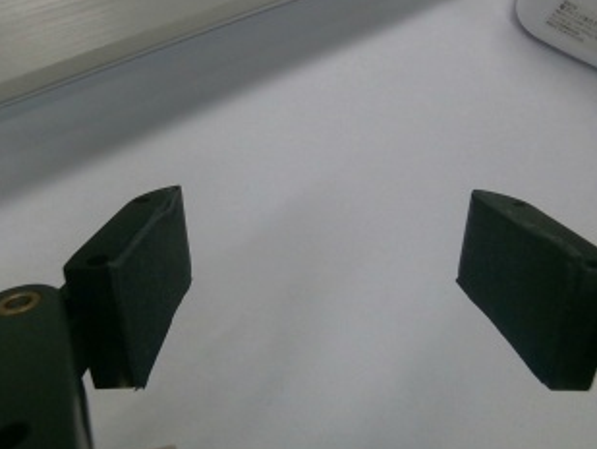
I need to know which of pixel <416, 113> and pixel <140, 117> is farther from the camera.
pixel <416, 113>
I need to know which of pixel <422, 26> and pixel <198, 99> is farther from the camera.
pixel <422, 26>
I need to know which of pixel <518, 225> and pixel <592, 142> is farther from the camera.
pixel <592, 142>
